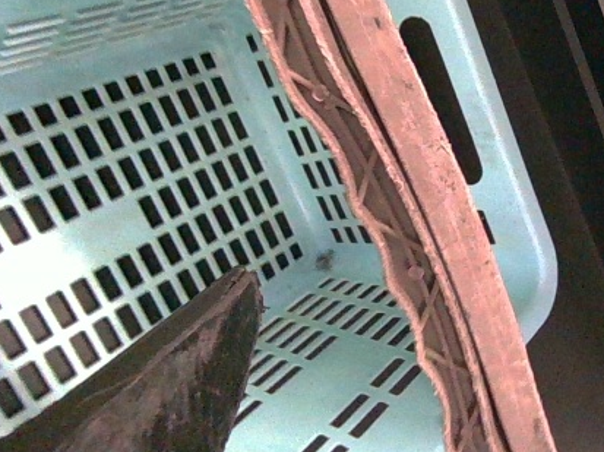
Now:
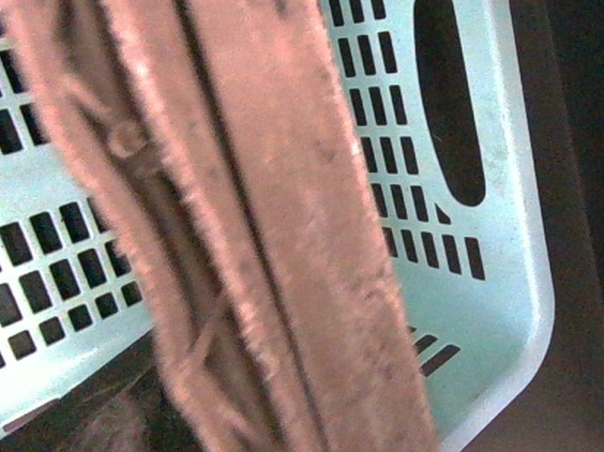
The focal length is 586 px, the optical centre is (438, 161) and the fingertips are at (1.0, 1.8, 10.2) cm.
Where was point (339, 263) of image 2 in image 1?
[422, 135]
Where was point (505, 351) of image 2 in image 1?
[523, 294]
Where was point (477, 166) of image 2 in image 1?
[472, 150]
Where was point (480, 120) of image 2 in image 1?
[467, 112]
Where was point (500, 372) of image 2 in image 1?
[522, 309]
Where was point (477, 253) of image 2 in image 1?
[486, 222]
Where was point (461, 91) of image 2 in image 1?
[449, 93]
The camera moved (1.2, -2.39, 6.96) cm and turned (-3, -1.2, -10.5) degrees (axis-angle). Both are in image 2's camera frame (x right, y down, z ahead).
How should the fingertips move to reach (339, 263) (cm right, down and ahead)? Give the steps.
Match in image 1: (422, 135)
Lens distortion: small
Corrected for the turn = (422, 135) rotated by (3, 1.2, 10.5) degrees = (442, 103)
Parallax in y = 103 - 263 = -160 px
Pixels from centre = 103 - 161 = -58 px
Depth = (focal length * move down - pixels from centre * move ahead) / parallax = (586 * (-2.39) - (-58) * 6.96) / (-160) = (-1400.54 - (-403.68)) / (-160) = -996.86 / (-160) = 6.2 cm
Right of the camera = (x - centre x) * depth / focal length = (339 - 438) * 6.2 / 586 = -1.0 cm
Down from the camera = (y - centre y) * depth / focal length = (263 - 161) * 6.2 / 586 = 1.1 cm
Offset = (right, down, depth) - fingertips = (-1.0, 1.1, 6.2) - (1.0, 1.8, 10.2) = (-2.0, -0.7, -4.0) cm
Between the fingers? no
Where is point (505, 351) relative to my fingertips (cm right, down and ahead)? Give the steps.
Match in image 1: (523, 294)
Lens distortion: small
Corrected for the turn = (523, 294) rotated by (3, 1.2, 10.5) degrees = (512, 277)
Parallax in y = 277 - 351 = -74 px
Pixels from centre = 277 - 161 = 116 px
Depth = (focal length * move down - pixels from centre * move ahead) / parallax = (586 * (-2.39) - 116 * 6.96) / (-74) = (-1400.54 - 807.36) / (-74) = -2207.9 / (-74) = 29.8 cm
Right of the camera = (x - centre x) * depth / focal length = (505 - 438) * 29.8 / 586 = 3.4 cm
Down from the camera = (y - centre y) * depth / focal length = (351 - 161) * 29.8 / 586 = 9.7 cm
Offset = (right, down, depth) - fingertips = (3.4, 9.7, 29.8) - (1.0, 1.8, 10.2) = (2.4, 7.9, 19.6) cm
Between the fingers? no
